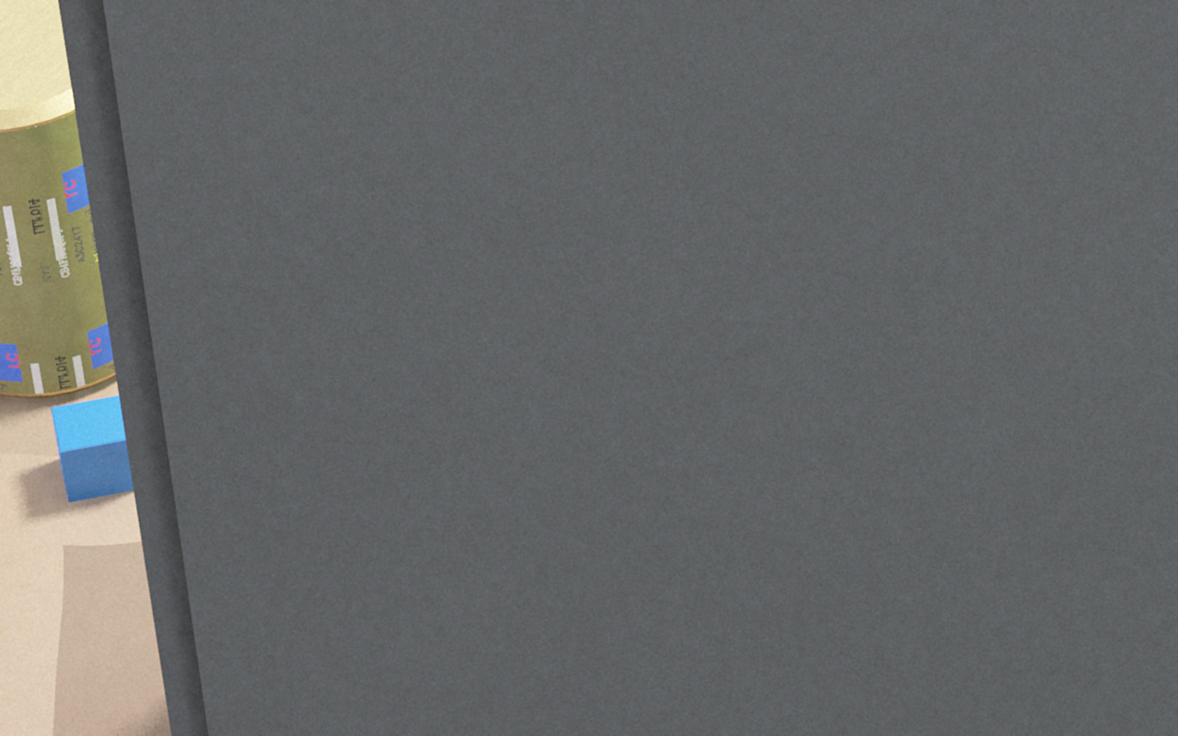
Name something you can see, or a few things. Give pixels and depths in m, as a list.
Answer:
- block (92, 448): 0.988 m

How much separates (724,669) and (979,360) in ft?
0.199

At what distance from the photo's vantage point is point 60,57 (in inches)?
38.77

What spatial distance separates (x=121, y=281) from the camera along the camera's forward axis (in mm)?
404

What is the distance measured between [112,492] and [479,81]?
628 mm

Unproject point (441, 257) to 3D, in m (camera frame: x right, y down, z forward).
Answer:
(-0.018, -0.014, 0.407)

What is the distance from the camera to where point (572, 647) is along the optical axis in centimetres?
45.4

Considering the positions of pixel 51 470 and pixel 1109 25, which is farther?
pixel 51 470

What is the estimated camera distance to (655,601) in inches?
17.78

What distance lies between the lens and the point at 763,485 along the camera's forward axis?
441 millimetres

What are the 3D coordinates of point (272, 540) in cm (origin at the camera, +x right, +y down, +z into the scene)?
(-4.1, 2.2, 43.1)

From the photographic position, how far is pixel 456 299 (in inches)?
16.19

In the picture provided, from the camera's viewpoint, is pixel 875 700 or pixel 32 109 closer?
pixel 875 700

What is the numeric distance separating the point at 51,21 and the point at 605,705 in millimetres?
581

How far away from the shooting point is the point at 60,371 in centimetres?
102.6

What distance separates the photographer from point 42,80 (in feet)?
3.203

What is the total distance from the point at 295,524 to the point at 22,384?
0.613 metres
